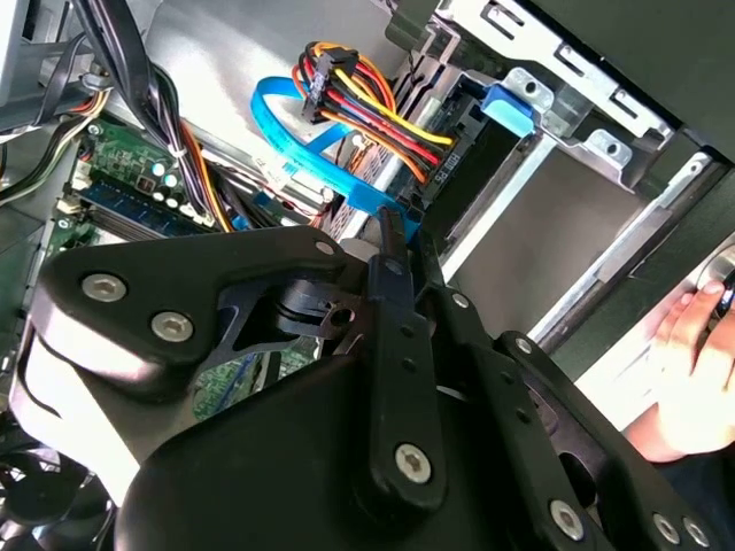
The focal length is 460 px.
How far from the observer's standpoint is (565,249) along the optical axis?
0.21m

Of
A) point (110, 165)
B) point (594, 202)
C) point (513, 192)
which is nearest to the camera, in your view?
point (513, 192)

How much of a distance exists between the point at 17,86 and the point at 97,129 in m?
0.08

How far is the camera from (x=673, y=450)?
52.0 cm

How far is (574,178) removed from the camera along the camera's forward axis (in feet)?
0.75

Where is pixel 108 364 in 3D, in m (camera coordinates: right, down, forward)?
(-0.039, 0.014, 0.068)

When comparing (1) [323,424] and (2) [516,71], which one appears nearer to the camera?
(1) [323,424]

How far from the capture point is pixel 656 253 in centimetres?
15.0

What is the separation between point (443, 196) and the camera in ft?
0.53

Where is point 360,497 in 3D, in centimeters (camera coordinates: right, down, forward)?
(-0.1, 3.2, 6.4)

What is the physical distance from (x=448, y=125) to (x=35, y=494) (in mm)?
345

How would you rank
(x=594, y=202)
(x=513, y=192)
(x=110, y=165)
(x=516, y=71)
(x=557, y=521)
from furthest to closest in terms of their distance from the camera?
(x=110, y=165), (x=594, y=202), (x=513, y=192), (x=516, y=71), (x=557, y=521)

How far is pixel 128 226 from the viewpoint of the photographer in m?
0.29

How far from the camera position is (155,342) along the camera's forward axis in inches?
2.70

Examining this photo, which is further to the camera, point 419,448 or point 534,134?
point 534,134

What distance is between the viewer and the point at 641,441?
546 millimetres

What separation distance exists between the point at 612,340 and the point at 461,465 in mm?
115

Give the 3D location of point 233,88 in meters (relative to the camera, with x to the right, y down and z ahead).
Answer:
(-0.083, -0.115, 0.284)

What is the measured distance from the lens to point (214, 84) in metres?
0.28

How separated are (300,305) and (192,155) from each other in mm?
155

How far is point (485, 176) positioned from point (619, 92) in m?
0.05

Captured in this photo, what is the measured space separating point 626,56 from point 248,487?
0.448 feet

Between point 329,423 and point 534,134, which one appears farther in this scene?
point 534,134
